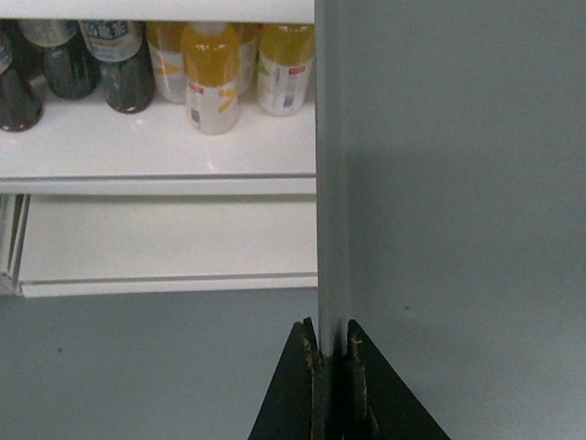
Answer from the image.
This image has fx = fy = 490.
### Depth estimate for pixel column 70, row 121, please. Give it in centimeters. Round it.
That's 63 centimeters.

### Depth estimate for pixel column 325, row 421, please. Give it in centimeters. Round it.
That's 8 centimeters.

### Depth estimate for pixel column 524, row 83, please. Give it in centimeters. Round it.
That's 13 centimeters.

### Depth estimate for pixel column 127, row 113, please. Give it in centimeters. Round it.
That's 64 centimeters.

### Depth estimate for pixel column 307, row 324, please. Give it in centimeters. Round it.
That's 9 centimeters.

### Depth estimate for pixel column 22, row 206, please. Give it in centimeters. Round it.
That's 82 centimeters.

